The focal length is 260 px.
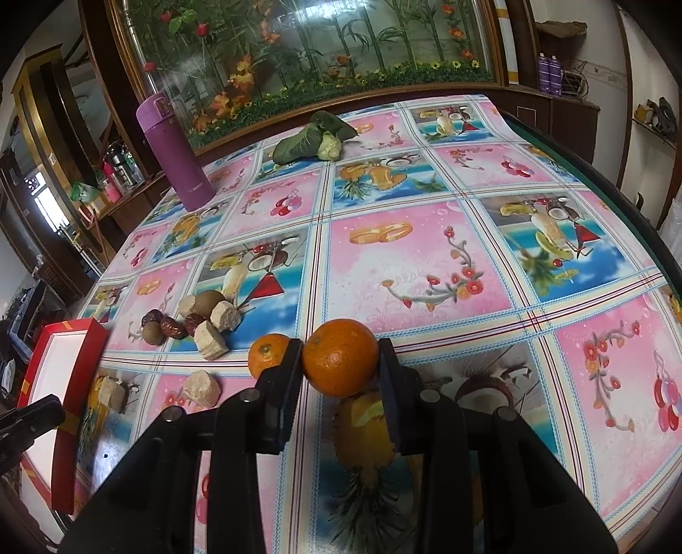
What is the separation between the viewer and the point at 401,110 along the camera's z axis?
1.301 feet

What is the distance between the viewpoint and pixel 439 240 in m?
0.195

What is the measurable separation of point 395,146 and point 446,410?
0.382 metres

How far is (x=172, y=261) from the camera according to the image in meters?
0.295

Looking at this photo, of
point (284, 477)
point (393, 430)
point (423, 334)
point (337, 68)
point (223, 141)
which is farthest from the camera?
point (223, 141)

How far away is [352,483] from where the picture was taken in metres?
0.099

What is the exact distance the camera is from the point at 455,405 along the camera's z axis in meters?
0.070

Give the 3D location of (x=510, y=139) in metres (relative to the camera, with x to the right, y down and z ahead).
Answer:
(0.277, -0.228, 0.308)

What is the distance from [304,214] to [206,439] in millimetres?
241

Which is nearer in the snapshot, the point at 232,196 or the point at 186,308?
the point at 186,308

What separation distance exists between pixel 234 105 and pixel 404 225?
50.37 inches

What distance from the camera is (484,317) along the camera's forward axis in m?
0.141

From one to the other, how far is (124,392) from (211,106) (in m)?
1.370

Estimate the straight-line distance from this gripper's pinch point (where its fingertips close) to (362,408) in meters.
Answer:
0.033

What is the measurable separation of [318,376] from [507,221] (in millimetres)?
199

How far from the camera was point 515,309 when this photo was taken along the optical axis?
137 mm

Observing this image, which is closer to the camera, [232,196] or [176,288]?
[176,288]

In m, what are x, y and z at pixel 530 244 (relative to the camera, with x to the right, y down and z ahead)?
(0.153, -0.029, 0.167)

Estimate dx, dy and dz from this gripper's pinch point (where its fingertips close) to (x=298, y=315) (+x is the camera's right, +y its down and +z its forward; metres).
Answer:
(-0.029, -0.013, 0.053)

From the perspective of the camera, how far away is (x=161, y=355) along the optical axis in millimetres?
190

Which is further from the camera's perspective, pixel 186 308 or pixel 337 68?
pixel 337 68

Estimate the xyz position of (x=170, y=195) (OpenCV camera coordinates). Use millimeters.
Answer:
(-408, -208, 519)

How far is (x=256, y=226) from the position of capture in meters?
0.284

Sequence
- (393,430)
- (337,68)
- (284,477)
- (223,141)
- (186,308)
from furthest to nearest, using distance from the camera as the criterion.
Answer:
1. (223,141)
2. (337,68)
3. (186,308)
4. (284,477)
5. (393,430)

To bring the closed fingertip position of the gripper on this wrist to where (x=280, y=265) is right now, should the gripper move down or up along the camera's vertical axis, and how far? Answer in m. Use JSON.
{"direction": "up", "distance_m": 0.050}

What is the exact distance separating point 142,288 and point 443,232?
360 millimetres

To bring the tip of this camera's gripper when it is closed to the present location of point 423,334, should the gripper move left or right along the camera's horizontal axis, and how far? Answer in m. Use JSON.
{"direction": "right", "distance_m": 0.049}
